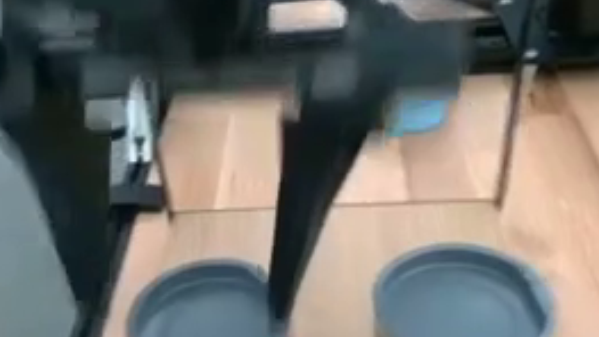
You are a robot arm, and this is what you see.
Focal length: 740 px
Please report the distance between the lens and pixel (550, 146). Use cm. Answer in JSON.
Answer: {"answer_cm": 58}
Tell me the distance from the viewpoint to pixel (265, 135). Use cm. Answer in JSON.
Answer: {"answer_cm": 62}
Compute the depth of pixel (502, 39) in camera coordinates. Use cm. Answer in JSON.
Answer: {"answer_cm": 69}
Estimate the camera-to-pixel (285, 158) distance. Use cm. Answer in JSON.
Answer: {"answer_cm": 24}
